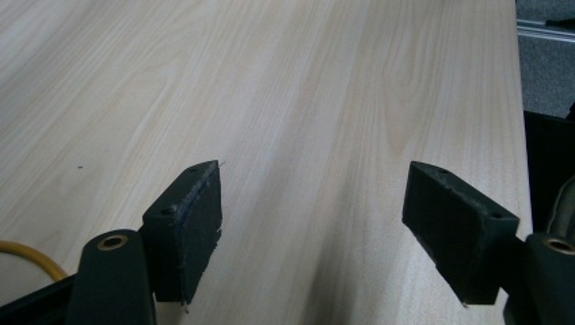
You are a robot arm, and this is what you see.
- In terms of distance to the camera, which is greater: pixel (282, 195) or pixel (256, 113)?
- Pixel (256, 113)
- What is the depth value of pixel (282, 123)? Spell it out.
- Nineteen centimetres
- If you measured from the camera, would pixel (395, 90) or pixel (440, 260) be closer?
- Pixel (440, 260)
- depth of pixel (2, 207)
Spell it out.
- Seventeen centimetres
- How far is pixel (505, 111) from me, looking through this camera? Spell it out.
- Eighteen centimetres
